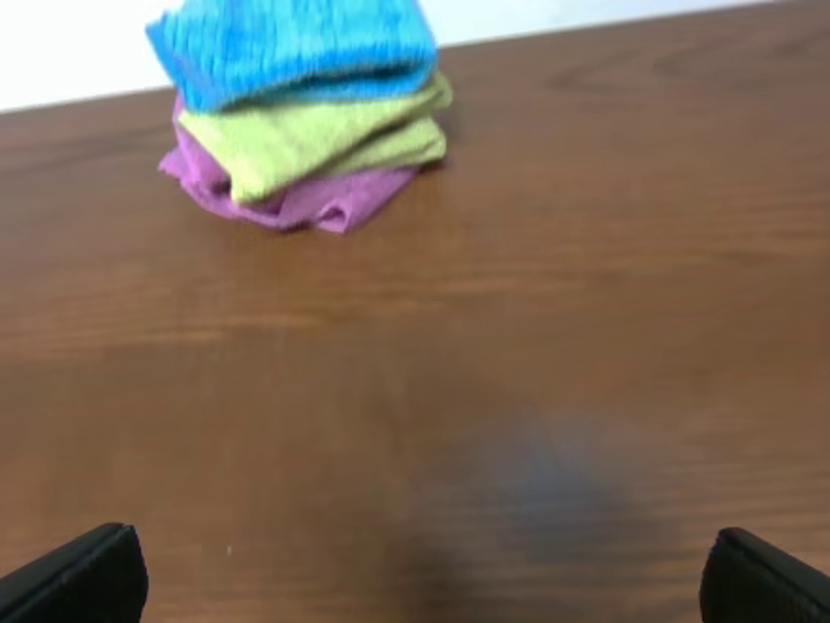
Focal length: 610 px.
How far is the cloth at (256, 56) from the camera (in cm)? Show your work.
Real span ~ 16.3 cm
Endpoints: (159, 56), (435, 56)
Span in pixels = 435 - 159 = 276 px
Depth = focal length * real span / span in pixels = 610 * 16.3 / 276 = 36.0 cm
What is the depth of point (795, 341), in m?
0.32
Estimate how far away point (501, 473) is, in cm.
28.9
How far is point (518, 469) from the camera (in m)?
0.29
